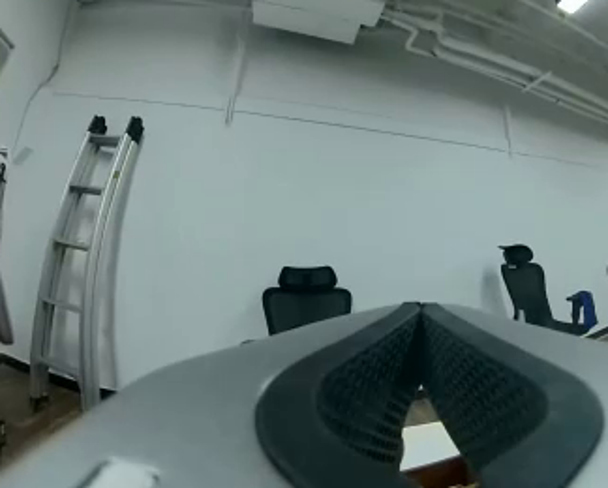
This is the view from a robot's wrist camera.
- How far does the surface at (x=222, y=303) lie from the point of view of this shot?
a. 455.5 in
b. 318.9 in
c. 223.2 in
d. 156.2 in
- c.
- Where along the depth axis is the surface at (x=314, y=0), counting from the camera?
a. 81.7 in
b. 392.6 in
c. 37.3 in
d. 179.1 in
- d.
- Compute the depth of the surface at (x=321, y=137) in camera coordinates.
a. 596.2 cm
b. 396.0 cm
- a.
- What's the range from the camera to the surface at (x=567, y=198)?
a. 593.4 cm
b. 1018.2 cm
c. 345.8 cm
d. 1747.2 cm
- a.
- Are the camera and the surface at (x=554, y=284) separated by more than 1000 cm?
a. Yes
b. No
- b.
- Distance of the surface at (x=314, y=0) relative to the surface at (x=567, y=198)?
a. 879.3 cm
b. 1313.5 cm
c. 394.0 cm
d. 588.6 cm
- a.
